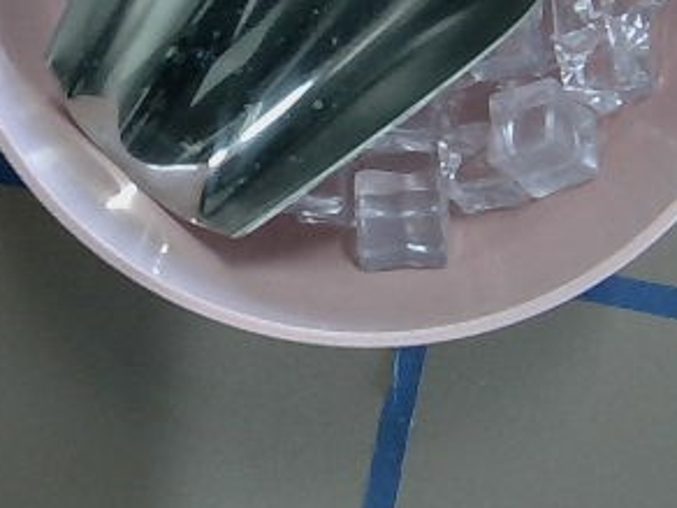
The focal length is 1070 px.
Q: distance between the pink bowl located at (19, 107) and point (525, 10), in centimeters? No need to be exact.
12 cm
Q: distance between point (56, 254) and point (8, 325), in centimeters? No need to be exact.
3 cm
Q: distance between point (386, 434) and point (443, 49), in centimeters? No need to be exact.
14 cm
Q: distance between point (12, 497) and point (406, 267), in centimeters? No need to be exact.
15 cm
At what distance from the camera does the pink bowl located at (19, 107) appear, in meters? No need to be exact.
0.26 m
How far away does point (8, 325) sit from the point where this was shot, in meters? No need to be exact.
0.34 m
